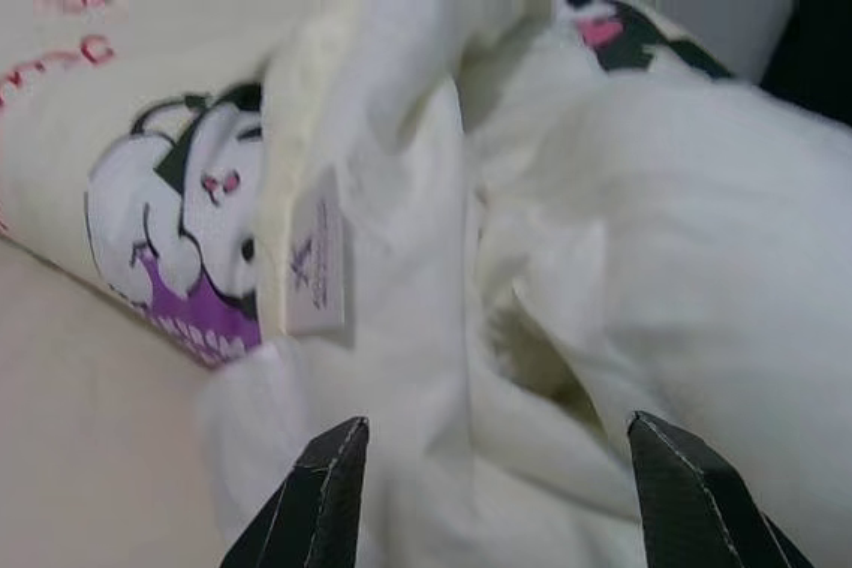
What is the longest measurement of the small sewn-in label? around 43 millimetres
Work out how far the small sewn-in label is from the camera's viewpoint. around 179 millimetres
